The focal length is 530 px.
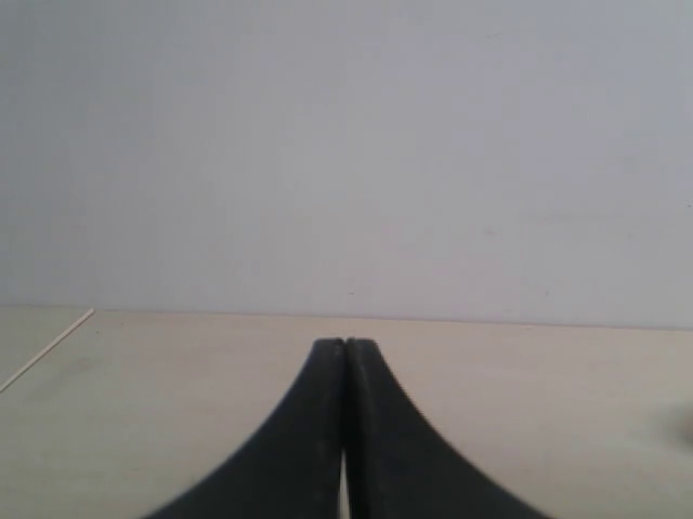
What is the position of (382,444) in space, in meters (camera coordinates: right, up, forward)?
(0.005, -0.030, 0.076)

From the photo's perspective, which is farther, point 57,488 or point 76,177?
point 76,177

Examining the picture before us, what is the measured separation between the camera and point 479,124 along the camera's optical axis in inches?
22.71

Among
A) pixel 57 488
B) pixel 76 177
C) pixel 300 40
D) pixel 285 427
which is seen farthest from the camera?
pixel 76 177

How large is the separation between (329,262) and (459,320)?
17.9 cm

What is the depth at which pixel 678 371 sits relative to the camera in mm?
556

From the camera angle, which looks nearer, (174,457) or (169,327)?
(174,457)

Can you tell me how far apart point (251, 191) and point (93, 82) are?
206 millimetres

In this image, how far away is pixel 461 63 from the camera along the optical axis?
1.818ft

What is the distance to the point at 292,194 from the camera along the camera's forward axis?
24.59 inches

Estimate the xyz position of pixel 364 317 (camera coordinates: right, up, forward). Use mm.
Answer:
(25, -105, 680)

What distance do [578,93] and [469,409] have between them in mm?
339

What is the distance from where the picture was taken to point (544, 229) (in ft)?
2.020

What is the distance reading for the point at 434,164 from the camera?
0.598 metres

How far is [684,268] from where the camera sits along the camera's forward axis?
61.7 cm

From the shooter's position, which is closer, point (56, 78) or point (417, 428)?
point (417, 428)

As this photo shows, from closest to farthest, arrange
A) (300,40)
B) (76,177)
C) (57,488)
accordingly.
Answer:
(57,488), (300,40), (76,177)

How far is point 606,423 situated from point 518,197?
24.8 centimetres

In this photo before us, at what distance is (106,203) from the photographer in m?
0.648

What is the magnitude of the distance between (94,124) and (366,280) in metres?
0.363

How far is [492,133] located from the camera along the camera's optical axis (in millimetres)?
579

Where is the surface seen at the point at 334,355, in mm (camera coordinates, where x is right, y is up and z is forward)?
(-2, -24, 106)

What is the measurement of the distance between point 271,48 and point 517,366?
425 millimetres
